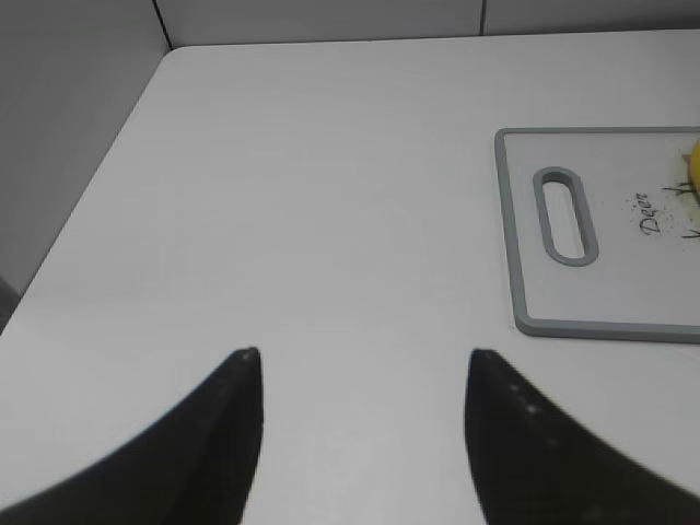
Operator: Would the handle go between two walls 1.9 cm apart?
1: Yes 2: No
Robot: 2
